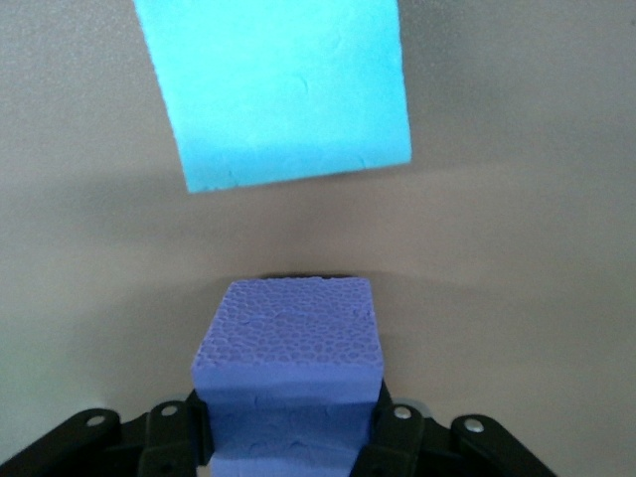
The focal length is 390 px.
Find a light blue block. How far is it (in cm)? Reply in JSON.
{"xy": [283, 89], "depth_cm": 9.9}
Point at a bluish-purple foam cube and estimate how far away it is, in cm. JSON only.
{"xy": [288, 367], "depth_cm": 11.8}
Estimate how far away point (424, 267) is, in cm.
17.3
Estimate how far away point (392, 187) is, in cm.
16.0
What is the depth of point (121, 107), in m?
0.153
